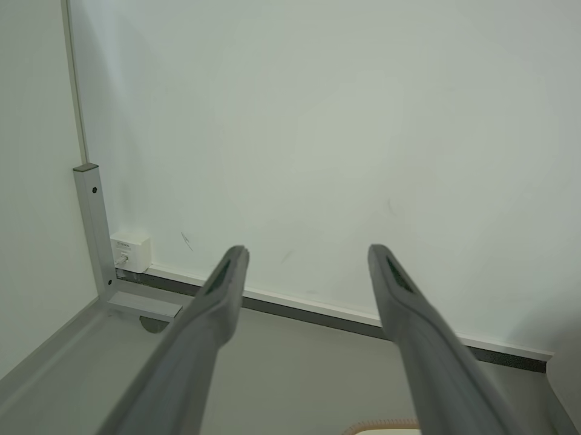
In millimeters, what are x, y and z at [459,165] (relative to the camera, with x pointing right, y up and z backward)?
(333, 102, -569)

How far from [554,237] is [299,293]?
1.919 feet

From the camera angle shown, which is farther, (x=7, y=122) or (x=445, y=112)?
(x=445, y=112)

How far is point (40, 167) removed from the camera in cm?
47.1

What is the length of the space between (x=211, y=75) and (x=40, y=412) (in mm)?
701

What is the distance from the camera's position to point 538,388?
66.7 centimetres

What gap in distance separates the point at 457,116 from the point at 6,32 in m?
0.703

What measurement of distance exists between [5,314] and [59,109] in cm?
34.1

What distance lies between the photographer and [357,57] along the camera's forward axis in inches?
20.99

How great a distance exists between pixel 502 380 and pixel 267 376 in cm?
58.5

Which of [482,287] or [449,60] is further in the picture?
[482,287]

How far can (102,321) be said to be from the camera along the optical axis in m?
0.696

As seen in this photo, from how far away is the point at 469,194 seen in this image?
0.586 meters

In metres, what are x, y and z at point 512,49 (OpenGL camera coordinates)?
(0.378, 0.288, -0.483)

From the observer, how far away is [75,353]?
2.001 ft

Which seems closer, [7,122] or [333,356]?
[7,122]

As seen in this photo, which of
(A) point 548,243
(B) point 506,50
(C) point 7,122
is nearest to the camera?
(C) point 7,122

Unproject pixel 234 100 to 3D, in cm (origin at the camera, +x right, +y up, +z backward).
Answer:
(-11.2, 23.4, -60.0)

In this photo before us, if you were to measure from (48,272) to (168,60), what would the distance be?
45.8 cm

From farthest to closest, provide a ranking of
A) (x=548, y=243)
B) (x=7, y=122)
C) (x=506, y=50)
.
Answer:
(x=548, y=243) → (x=506, y=50) → (x=7, y=122)

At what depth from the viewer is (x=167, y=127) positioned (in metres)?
0.645

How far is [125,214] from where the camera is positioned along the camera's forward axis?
2.465 feet

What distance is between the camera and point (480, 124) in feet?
1.755
